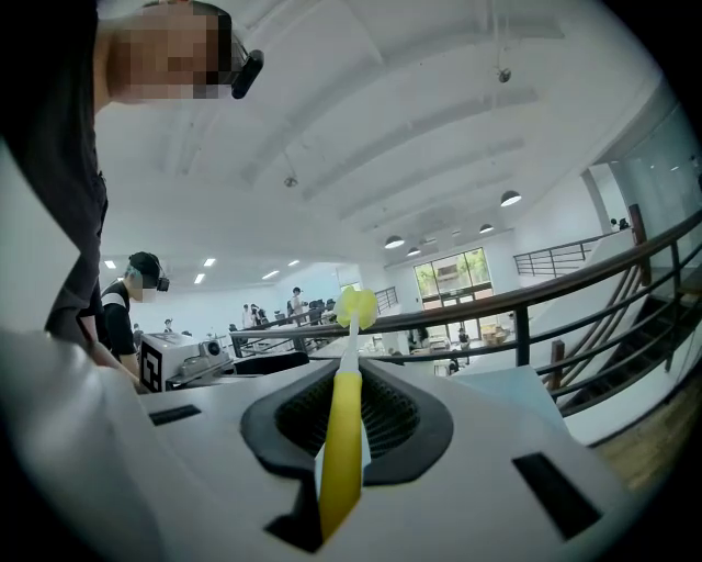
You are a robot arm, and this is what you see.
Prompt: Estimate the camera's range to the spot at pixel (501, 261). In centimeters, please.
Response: Estimated at 467.8 centimeters.

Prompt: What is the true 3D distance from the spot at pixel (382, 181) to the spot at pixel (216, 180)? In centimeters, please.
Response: ~346.8 centimeters

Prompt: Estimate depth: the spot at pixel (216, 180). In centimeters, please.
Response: Estimated at 214.3 centimeters.

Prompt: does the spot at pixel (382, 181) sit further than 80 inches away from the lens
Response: yes

